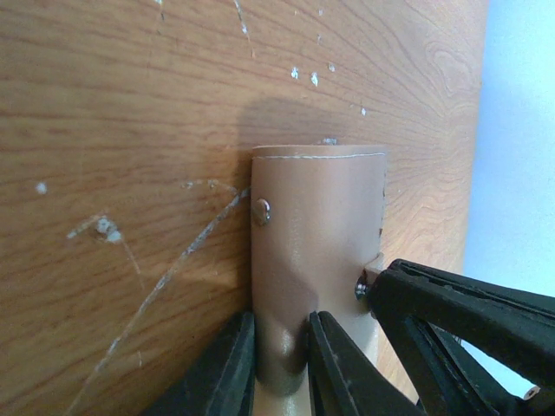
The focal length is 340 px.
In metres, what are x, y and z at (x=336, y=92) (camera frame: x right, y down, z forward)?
(0.024, -0.045, 0.130)

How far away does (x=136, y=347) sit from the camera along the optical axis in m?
0.07

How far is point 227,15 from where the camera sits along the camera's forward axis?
0.266 feet

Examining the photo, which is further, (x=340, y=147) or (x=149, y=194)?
(x=340, y=147)

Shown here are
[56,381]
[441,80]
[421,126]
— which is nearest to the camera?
[56,381]

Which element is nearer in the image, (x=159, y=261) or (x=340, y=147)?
(x=159, y=261)

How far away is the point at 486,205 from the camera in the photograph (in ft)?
1.75

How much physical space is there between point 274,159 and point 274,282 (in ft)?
0.10

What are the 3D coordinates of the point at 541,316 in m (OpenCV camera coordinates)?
(0.073, 0.030, 0.092)

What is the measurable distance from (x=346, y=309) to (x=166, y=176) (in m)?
0.07

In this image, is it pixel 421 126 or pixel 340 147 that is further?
pixel 421 126

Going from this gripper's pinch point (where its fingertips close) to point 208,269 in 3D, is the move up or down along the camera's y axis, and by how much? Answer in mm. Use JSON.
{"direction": "up", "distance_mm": 20}

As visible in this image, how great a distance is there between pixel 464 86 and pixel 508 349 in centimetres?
34.7

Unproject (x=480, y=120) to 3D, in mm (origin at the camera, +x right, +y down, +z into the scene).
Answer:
(311, -134, 508)

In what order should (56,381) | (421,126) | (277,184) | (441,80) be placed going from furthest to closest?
1. (441,80)
2. (421,126)
3. (277,184)
4. (56,381)

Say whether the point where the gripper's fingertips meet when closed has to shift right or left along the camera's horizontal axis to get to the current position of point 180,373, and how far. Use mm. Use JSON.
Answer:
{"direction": "left", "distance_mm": 24}

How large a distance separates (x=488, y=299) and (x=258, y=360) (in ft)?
0.23

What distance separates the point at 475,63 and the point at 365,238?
0.39m

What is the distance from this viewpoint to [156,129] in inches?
2.71

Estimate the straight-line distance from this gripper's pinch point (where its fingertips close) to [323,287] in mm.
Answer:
18

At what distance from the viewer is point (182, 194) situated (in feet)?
0.25

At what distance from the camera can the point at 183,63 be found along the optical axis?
0.238ft

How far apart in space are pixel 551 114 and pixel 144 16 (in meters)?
0.58

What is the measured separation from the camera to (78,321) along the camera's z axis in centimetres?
6.0

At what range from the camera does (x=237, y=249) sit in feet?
0.30

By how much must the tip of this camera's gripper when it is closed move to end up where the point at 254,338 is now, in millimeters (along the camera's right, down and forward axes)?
(-7, 0, -3)

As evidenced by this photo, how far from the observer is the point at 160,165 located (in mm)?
71
